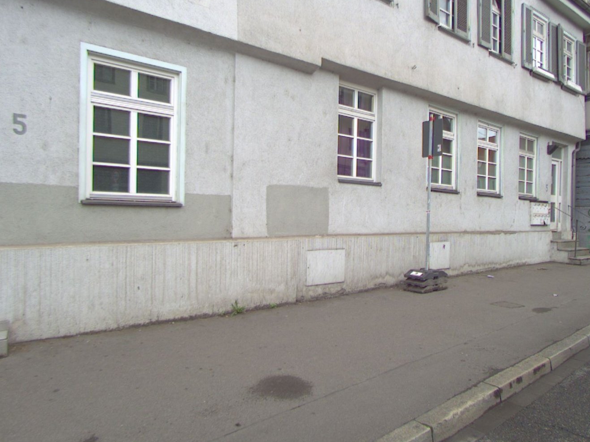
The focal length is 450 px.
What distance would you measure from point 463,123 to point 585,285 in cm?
396

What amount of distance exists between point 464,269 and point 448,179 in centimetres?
191

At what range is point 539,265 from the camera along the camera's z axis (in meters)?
11.1

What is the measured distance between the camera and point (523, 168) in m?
11.7

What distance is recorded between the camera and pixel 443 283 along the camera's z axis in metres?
7.87

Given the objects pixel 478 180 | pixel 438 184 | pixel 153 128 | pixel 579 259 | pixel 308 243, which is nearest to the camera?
pixel 153 128

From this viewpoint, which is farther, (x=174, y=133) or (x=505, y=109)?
(x=505, y=109)

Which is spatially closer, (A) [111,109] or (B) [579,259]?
(A) [111,109]

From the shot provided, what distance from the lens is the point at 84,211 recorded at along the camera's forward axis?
16.2ft

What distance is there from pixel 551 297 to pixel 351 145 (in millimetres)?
4118

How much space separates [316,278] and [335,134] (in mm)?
2264

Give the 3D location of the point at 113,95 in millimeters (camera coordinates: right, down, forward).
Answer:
(-2103, -1406, 5188)

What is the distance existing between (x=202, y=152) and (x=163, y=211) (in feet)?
2.98

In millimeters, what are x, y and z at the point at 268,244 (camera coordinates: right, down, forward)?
(-362, 315, 6248)

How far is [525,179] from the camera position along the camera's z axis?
1180 cm

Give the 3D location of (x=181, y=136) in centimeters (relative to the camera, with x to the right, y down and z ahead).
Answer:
(-143, -102, 562)

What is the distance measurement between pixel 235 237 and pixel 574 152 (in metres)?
12.1

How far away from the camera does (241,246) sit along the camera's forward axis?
5.99 meters

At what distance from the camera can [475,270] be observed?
9822 millimetres

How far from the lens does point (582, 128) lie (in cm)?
1309

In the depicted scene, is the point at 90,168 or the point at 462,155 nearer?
the point at 90,168

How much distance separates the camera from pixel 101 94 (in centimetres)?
507

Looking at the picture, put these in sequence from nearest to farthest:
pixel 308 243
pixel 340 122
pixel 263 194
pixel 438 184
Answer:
pixel 263 194
pixel 308 243
pixel 340 122
pixel 438 184
